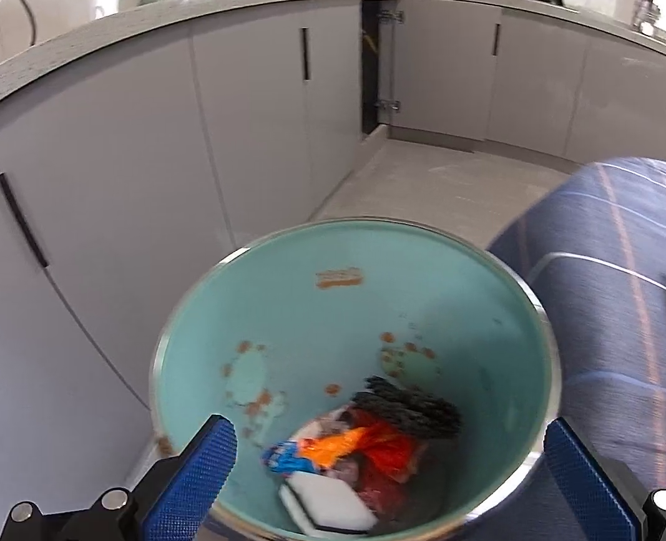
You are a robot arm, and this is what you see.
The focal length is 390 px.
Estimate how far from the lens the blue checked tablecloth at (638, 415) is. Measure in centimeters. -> It's roughly 12.2 centimeters from the lens.
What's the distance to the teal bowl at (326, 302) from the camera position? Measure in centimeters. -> Roughly 31.5 centimeters.
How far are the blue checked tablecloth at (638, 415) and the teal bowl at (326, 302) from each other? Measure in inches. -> Looks like 9.5 inches.
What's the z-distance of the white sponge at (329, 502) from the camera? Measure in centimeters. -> It's roughly 24.9 centimeters from the lens.
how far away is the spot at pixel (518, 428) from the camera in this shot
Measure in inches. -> Depth: 7.2 inches.
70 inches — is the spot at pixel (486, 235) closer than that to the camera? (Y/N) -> Y.
